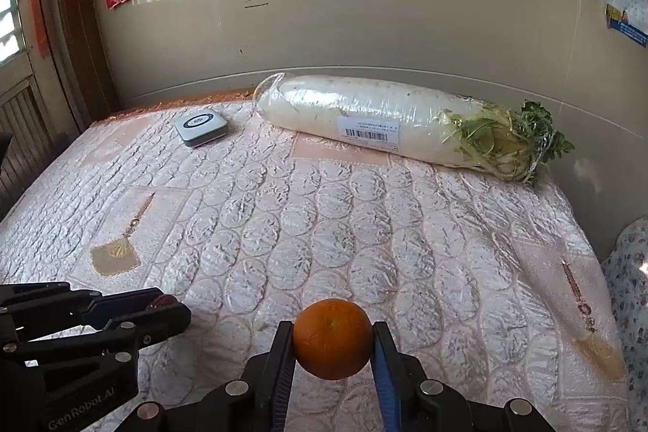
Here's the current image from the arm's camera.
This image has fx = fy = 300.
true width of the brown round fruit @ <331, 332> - 30 mm
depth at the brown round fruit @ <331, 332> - 104 mm
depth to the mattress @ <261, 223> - 228 mm
